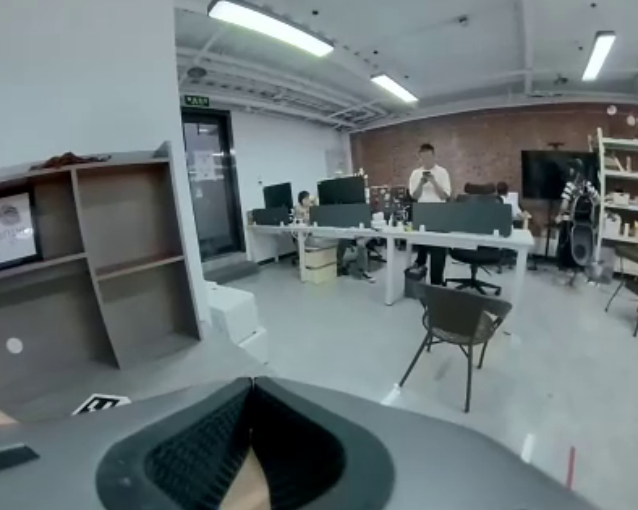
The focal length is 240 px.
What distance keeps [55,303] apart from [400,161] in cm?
542.7

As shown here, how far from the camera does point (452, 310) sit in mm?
1212

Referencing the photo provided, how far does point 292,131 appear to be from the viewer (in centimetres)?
435.6

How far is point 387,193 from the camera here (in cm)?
255.7

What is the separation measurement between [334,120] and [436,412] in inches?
193.49

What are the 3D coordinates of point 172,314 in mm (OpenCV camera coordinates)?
(-487, 208, 711)

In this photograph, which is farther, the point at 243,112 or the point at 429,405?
the point at 243,112

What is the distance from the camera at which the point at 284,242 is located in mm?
4464

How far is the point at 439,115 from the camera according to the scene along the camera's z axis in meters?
4.25

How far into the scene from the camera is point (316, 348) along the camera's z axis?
1859mm

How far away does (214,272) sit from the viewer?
10.998ft

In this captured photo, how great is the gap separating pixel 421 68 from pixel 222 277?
4.21 m

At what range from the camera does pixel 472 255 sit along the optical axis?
8.137ft

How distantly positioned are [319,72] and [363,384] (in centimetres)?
369.6

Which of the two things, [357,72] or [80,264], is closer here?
[80,264]

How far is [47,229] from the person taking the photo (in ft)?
1.29

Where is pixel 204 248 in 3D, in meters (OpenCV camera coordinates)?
(-1.721, -0.108, 3.441)

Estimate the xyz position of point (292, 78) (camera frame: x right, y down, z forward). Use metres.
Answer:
(-0.234, -2.350, 2.891)

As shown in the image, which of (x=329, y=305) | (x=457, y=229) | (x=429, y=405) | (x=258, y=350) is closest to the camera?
(x=429, y=405)

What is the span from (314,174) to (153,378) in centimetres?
484.4

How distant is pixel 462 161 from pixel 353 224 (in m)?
3.03

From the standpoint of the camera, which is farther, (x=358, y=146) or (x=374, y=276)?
(x=358, y=146)

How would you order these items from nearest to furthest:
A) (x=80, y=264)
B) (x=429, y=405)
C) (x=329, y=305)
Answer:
(x=80, y=264), (x=429, y=405), (x=329, y=305)
